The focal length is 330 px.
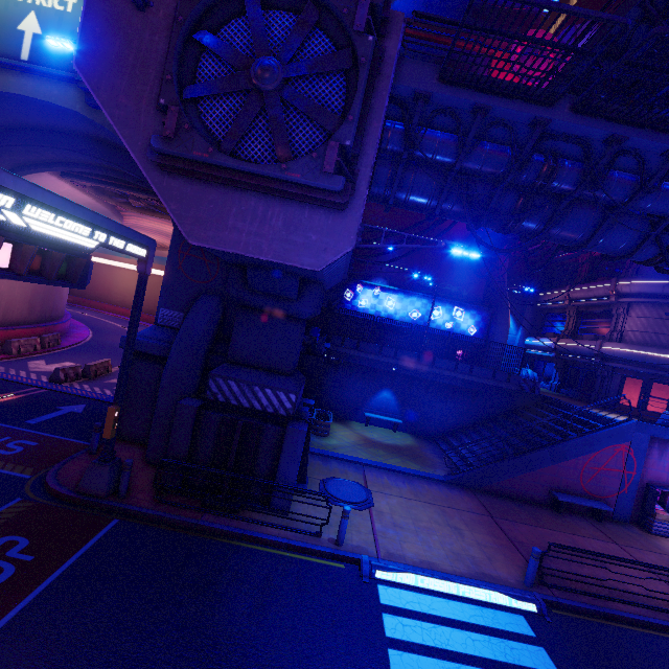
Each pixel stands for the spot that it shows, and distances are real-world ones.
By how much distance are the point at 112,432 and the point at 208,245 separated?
5972 mm

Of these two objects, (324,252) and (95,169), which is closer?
(324,252)

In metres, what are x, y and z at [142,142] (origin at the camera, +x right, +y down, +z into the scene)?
(-4.48, -4.48, 7.82)

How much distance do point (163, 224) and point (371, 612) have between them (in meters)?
34.7

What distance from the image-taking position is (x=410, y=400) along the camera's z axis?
71.1 ft

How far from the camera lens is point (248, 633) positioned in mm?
6484

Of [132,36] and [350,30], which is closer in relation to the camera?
[350,30]

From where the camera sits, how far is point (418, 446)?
1942 cm

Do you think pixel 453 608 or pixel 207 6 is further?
pixel 453 608

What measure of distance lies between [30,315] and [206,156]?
26.1 m

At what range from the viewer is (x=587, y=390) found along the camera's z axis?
26250 millimetres

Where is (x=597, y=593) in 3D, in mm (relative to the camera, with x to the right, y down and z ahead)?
(7675, 7553, 9766)

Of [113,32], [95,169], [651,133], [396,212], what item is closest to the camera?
[113,32]

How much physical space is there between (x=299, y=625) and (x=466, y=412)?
57.4 ft

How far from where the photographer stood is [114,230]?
7.71 metres

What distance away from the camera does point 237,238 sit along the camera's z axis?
7883 millimetres

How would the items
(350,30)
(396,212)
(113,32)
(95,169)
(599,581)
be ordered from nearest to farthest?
(350,30), (113,32), (599,581), (95,169), (396,212)

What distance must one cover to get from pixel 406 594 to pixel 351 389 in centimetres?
1362

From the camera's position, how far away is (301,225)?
310 inches

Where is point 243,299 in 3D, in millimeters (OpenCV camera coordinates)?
(-2929, -1121, 10711)

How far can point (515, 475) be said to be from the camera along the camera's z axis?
15.3 meters

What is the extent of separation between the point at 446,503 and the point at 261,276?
1128 centimetres

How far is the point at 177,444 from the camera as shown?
10141 millimetres
